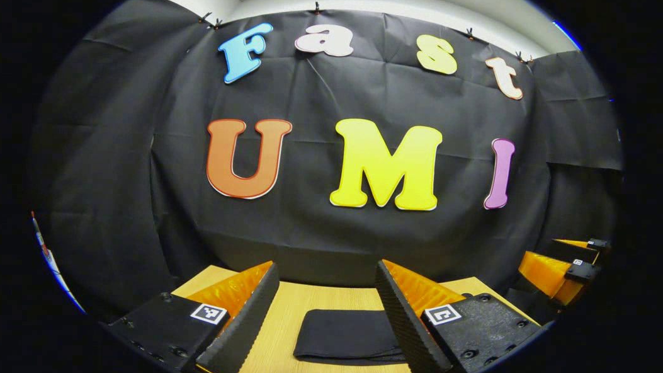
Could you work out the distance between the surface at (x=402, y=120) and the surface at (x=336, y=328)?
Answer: Roughly 29.0 in in a straight line.
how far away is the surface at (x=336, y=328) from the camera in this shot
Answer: I'd say 16.4 in.
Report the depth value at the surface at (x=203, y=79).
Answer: It's 22.4 in away.
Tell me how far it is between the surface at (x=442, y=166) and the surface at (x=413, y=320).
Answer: Just about 25.9 in.
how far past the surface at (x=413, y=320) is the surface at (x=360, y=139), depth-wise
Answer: 21.3 in more distance.
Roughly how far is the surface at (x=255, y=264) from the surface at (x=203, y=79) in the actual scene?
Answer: About 32.4 in.
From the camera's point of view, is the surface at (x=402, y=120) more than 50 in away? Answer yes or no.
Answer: No
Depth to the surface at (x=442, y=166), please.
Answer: I'd estimate 23.8 in.
